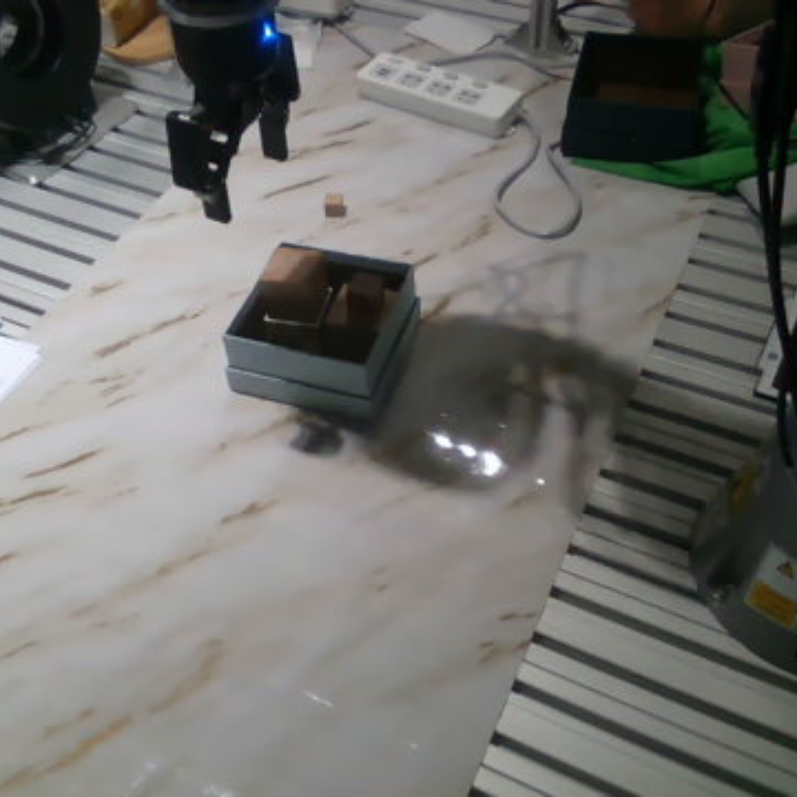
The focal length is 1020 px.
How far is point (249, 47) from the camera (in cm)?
71.9
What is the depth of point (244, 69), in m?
0.729
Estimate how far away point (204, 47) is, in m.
0.714
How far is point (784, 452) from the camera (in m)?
0.702
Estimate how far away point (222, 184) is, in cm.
78.2
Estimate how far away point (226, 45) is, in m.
0.712
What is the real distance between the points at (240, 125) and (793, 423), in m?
0.455
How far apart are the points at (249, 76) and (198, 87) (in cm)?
3.9
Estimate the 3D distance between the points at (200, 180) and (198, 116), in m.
0.046
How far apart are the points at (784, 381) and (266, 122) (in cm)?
45.6
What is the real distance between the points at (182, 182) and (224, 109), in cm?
6.3
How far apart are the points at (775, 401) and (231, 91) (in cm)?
45.4
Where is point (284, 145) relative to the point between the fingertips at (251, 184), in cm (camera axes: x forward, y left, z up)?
1.1, -2.6, 3.6
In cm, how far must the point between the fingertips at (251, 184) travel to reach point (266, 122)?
5.4
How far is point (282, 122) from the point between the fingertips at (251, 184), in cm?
5.7
